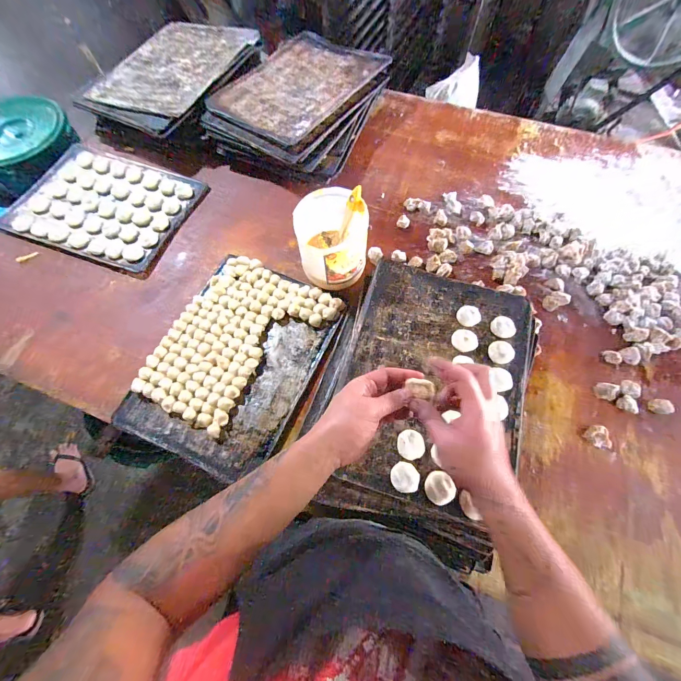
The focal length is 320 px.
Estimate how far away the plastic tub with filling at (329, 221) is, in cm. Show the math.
Endpoints: (331, 187), (331, 290)
Actual span ≈ 22.3 cm
Apparent span = 290 − 187 = 103 px
Depth = focal length × actual span ÷ apparent span = 320 × 22.3 ÷ 103 = 69.3 cm
